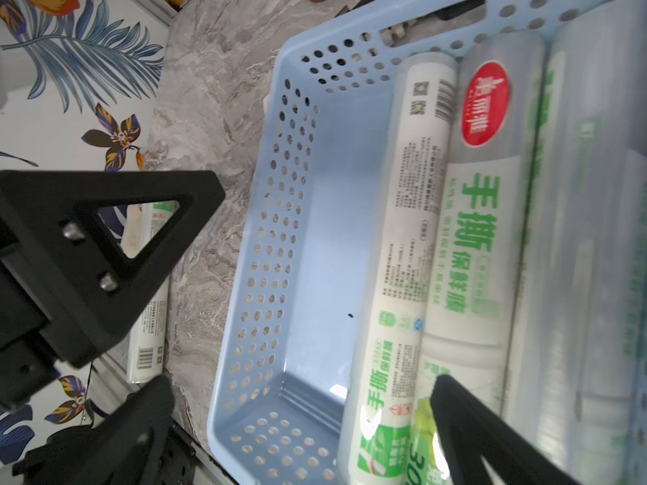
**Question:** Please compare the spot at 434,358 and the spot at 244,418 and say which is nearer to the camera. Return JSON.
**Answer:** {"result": "spot at 434,358"}

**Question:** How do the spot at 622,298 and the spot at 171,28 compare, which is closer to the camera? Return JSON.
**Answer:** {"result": "spot at 622,298"}

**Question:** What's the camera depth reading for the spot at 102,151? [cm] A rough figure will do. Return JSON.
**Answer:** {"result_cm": 58}

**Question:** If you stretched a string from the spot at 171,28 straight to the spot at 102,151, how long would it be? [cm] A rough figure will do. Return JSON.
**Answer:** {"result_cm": 31}

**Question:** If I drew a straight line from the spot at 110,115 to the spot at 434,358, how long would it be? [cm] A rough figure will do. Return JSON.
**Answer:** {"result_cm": 77}

